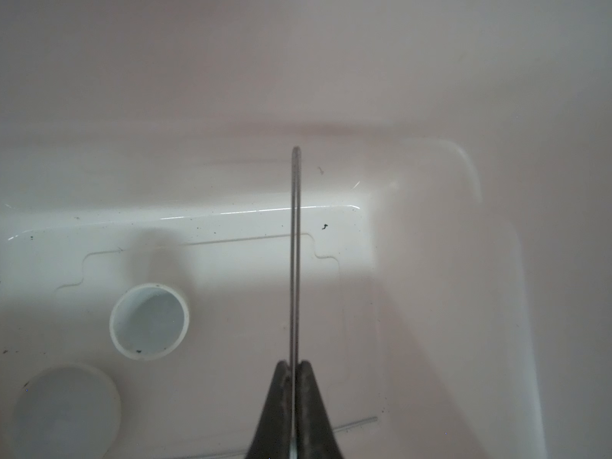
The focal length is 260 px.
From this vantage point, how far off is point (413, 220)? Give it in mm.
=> 174 mm.
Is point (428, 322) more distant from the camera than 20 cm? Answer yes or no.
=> No.
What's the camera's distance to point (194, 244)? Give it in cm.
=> 19.4 cm.
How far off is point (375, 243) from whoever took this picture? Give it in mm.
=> 219 mm.
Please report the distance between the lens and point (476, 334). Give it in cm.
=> 13.5 cm.
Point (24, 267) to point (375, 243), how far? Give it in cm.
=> 26.1 cm.
